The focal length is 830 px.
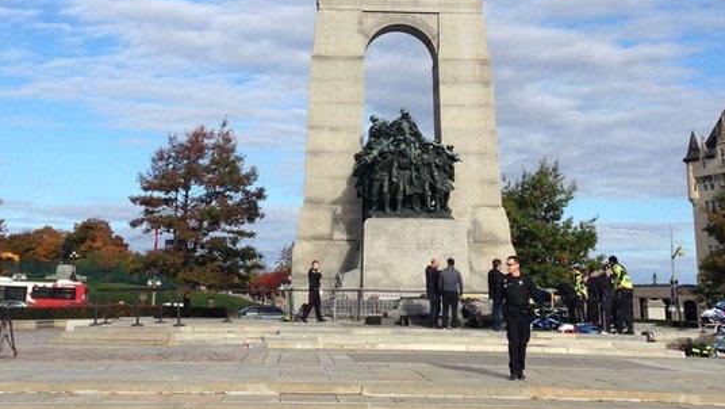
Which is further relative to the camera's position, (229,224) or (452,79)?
(229,224)

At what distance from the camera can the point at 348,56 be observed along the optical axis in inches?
1089

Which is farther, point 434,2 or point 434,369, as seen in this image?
point 434,2

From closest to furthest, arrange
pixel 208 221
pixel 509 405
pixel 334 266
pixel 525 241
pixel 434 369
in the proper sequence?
pixel 509 405, pixel 434 369, pixel 334 266, pixel 208 221, pixel 525 241

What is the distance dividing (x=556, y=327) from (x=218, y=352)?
28.8 ft

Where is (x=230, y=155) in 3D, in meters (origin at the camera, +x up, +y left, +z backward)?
(2.43, 6.50, -40.89)

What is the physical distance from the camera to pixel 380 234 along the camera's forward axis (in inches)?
928

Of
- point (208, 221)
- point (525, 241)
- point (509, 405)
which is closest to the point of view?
point (509, 405)

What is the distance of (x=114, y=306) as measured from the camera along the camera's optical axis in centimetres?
3299

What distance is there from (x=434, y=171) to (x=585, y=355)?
8968 mm

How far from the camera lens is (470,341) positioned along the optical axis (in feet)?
55.6

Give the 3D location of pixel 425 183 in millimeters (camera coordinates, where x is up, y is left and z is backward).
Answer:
(616, -1848, -24334)

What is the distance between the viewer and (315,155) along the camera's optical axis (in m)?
26.9

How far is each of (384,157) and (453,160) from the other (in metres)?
2.20

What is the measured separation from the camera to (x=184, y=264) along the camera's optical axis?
39.3m

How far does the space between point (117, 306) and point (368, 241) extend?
13999 mm

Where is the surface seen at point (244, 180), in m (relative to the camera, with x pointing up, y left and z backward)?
(1.16, 5.77, -40.48)

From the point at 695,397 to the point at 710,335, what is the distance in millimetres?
10172

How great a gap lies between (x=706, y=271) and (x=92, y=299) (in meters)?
36.5

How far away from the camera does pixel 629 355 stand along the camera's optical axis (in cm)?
1722

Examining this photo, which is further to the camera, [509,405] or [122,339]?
[122,339]

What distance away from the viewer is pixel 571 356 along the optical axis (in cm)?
1634

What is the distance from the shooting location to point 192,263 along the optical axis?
39.1m
